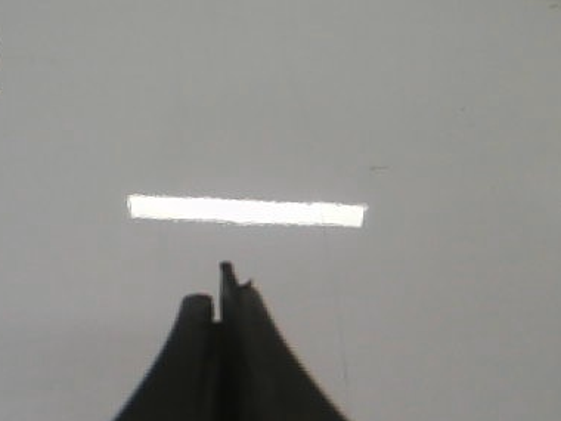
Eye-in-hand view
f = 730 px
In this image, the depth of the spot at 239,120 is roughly 14.4 inches.
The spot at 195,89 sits 14.4 inches from the camera.
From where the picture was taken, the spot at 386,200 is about 14.6 inches away.
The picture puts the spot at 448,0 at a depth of 15.1 inches.
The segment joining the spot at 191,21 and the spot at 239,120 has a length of 2.3 inches.
